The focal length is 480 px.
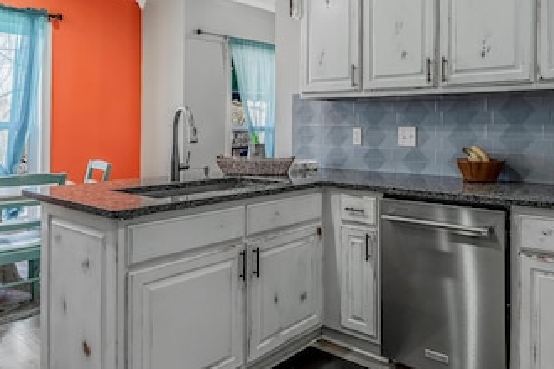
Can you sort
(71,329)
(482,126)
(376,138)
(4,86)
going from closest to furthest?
(71,329) < (482,126) < (376,138) < (4,86)

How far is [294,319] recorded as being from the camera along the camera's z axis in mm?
2598

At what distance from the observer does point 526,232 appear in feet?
6.32

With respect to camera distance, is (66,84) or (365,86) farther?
(66,84)

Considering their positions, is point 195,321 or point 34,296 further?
point 34,296

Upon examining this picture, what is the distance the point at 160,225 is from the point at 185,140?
2.90 metres

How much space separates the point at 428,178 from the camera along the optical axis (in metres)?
2.71

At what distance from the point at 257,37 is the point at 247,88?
0.67 metres

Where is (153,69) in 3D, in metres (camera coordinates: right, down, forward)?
(-1.32, -1.28, 5.36)

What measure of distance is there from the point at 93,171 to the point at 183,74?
4.38 feet

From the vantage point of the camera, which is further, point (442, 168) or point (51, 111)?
point (51, 111)

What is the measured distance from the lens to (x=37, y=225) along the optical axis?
3338mm

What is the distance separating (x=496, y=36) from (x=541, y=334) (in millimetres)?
1382

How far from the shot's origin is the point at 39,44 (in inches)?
182

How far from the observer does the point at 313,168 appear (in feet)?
9.82

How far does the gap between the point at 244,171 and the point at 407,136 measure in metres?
1.04

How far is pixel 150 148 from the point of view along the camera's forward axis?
549cm

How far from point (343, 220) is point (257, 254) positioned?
1.80ft

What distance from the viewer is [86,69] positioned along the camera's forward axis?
5024mm

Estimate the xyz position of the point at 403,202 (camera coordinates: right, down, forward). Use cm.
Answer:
(62, 8, 231)

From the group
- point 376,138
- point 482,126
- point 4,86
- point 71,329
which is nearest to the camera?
point 71,329

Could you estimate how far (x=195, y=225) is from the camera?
205 cm

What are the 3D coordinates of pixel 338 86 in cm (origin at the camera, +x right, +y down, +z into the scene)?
(39, -62, 292)
